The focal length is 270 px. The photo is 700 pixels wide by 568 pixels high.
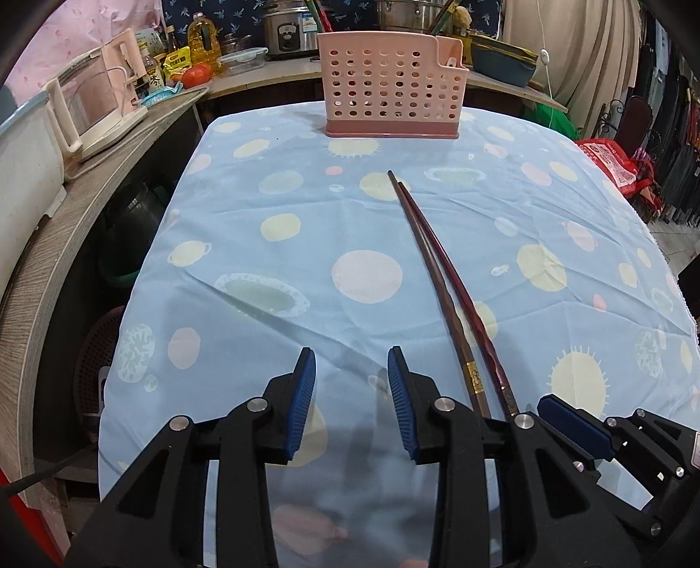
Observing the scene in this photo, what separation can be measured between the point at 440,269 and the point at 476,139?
0.264m

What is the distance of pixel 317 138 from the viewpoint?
31.8cm

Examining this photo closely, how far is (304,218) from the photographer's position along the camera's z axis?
0.227 m

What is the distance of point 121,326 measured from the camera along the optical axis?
0.567ft

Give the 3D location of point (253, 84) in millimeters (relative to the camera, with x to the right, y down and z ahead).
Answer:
(-233, -476, 482)

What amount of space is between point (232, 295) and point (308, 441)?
11.4 centimetres

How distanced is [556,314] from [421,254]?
12.2 cm

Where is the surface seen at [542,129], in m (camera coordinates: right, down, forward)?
(0.409, -0.328, 0.393)

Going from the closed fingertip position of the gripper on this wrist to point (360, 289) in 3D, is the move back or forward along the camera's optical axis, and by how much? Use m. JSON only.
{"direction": "forward", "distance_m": 0.054}

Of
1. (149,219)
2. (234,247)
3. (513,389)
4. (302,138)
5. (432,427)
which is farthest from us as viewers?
(149,219)

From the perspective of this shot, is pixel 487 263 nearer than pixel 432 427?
No

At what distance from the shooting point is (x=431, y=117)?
29.6 centimetres

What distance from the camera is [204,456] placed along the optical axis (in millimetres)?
62

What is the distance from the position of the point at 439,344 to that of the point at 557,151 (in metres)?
0.449

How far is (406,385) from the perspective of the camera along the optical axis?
9.2cm

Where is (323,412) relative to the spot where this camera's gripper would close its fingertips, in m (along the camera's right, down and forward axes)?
(-0.015, 0.038, 0.008)

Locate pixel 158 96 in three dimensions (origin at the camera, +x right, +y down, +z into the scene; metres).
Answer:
(-0.553, -0.536, 0.477)

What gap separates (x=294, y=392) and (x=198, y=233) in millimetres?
204

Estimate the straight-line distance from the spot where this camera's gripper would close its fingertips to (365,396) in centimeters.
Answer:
3.3

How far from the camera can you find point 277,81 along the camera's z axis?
0.490 m

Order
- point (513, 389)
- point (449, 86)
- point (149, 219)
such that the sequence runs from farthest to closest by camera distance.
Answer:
point (149, 219) → point (449, 86) → point (513, 389)

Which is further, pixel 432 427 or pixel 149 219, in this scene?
pixel 149 219

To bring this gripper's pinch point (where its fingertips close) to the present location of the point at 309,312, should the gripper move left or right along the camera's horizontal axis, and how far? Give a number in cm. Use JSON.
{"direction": "left", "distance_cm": 2.7}

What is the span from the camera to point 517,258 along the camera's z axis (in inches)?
7.70

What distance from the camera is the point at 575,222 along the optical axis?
22.2 centimetres

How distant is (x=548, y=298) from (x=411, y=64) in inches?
11.41
